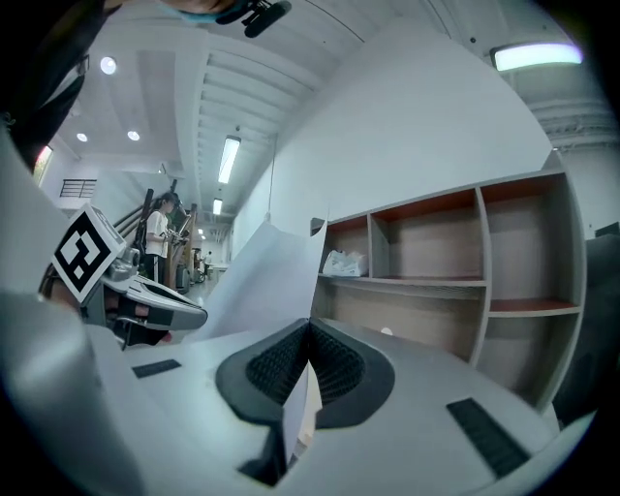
**Question:** distance from the spot at (x=379, y=233) to the spot at (x=185, y=177)?
[A] 3.5 metres [B] 0.7 metres [C] 1.6 metres [D] 7.7 metres
**Answer:** A

**Question:** What's the distance from my viewpoint to the spot at (x=379, y=233)?
[A] 0.5 metres [B] 0.1 metres [C] 0.3 metres
**Answer:** A

**Question:** In three-dimensional space, how far apart are the spot at (x=282, y=205) and the spot at (x=285, y=223)?
**Answer:** 0.2 metres

**Question:** I'd like to know the distance between the spot at (x=419, y=241) and the spot at (x=283, y=190).
[A] 2.6 metres [B] 5.6 metres [C] 1.2 metres
**Answer:** C

**Question:** How far away does the spot at (x=283, y=190) sit from the point where this was shot?
[A] 0.1 metres [B] 0.6 metres [C] 0.3 metres [D] 1.3 metres
**Answer:** D

**Question:** Depth of the spot at (x=227, y=125) minus depth of the spot at (x=285, y=223)?
[A] 0.1 metres [B] 0.2 metres
**Answer:** B

**Question:** Can you see whether the spot at (x=419, y=241) or the spot at (x=185, y=177) is farther from the camera?
[A] the spot at (x=185, y=177) [B] the spot at (x=419, y=241)
**Answer:** A

